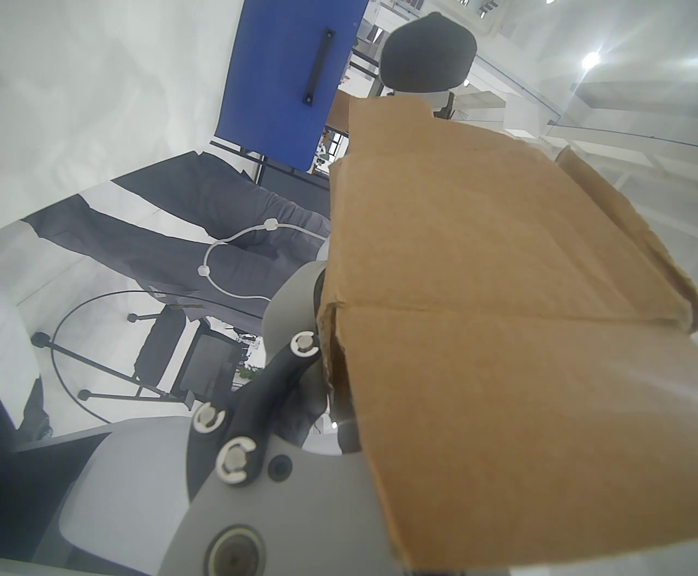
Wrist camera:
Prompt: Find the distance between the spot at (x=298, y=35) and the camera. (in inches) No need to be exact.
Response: That's 18 in.

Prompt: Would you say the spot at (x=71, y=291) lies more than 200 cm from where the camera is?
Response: No.

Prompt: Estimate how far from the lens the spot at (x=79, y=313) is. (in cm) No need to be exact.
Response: Depth: 119 cm.

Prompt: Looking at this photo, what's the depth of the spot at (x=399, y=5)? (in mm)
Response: Its depth is about 4339 mm.

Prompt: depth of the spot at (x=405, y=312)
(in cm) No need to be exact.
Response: About 7 cm from the camera.

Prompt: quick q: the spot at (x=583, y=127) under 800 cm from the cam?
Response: Yes.

